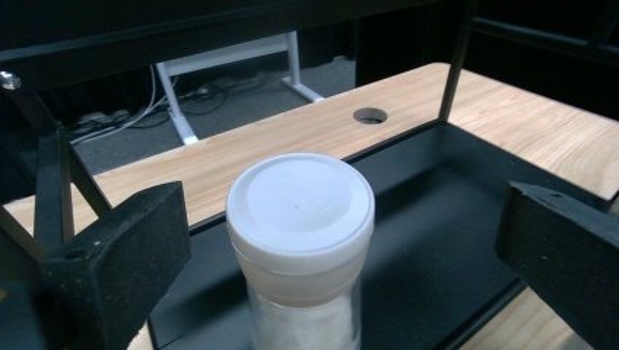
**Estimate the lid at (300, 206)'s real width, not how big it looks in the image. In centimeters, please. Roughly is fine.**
Just about 5 cm.

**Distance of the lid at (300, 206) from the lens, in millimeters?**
Its depth is about 116 mm.

